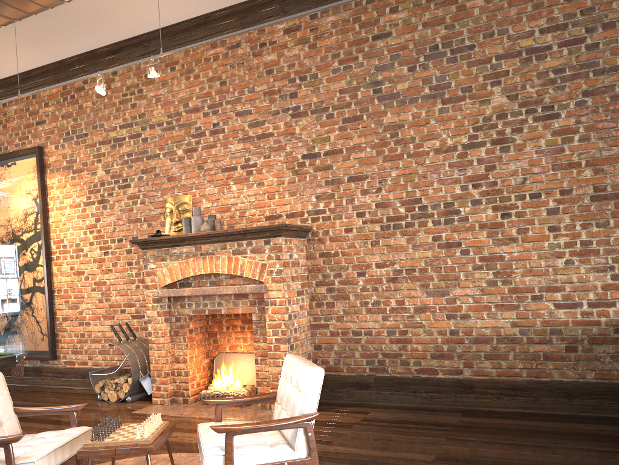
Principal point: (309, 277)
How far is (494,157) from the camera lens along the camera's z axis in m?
4.99

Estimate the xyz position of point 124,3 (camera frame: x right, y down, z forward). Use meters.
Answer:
(-1.98, -2.94, 5.74)

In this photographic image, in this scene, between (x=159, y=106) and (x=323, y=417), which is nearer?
(x=323, y=417)

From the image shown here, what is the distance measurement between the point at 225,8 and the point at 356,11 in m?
1.52

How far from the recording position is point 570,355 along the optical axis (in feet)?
15.7

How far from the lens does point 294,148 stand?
5.87m

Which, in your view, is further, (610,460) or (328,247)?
(328,247)

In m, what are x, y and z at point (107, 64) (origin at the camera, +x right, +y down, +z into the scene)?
(-2.60, -2.76, 6.92)

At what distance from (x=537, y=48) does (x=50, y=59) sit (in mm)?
5933

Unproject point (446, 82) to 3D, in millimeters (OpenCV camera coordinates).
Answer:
(1316, -1884, 5152)

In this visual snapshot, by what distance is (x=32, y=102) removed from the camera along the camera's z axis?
299 inches

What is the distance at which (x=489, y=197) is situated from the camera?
16.5ft

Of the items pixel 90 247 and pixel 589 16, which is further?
pixel 90 247

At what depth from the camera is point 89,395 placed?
22.7 feet

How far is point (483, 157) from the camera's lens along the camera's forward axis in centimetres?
503

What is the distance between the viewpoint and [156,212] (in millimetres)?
6719

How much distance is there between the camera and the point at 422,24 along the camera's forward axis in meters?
5.23

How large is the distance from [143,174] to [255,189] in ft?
5.47

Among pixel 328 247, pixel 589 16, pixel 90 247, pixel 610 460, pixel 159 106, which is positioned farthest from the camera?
pixel 90 247

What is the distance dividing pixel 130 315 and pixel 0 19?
3636 millimetres

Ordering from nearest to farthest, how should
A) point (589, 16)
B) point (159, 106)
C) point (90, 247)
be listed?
point (589, 16)
point (159, 106)
point (90, 247)

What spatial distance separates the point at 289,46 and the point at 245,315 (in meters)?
3.02

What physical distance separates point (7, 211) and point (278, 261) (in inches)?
191
